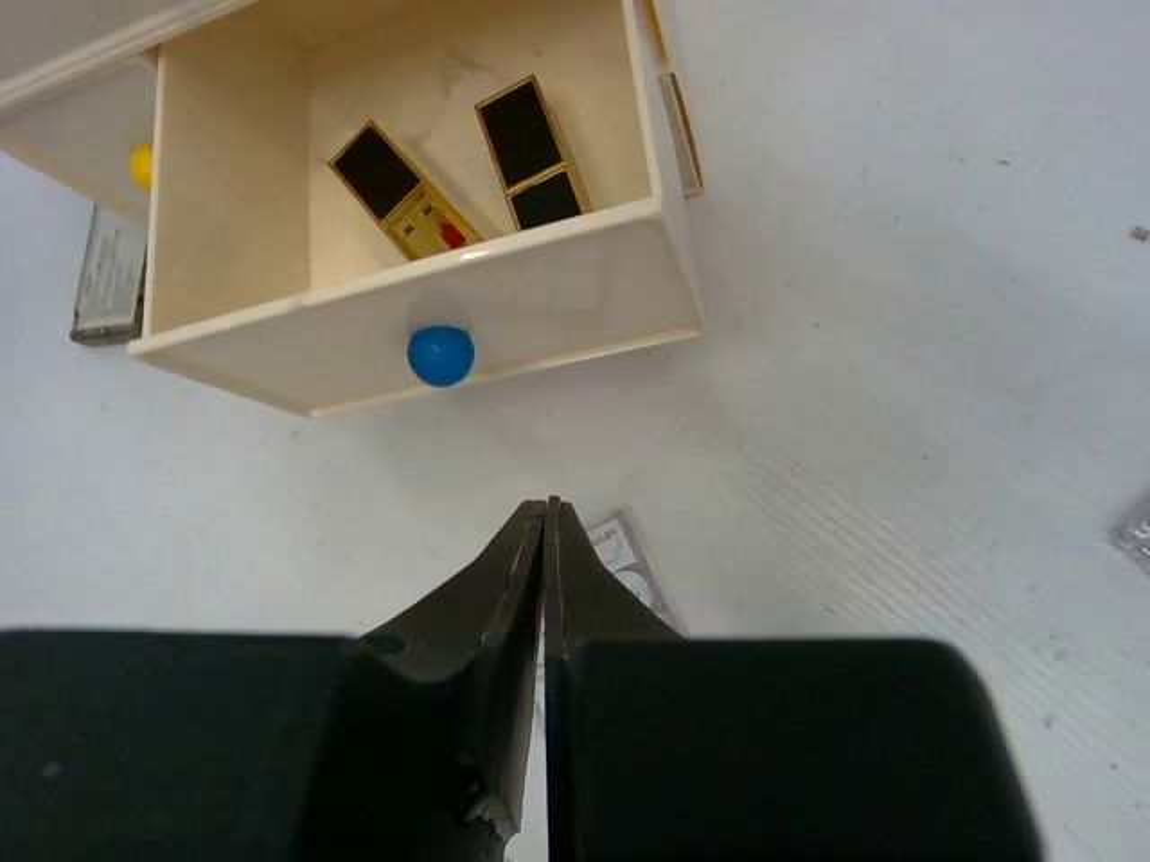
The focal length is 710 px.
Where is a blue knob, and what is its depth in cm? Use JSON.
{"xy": [442, 354], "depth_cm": 19.5}
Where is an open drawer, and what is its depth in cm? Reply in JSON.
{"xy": [539, 297], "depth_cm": 18.3}
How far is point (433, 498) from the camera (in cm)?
32.7
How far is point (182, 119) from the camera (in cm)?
21.8
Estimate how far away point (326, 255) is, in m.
0.268
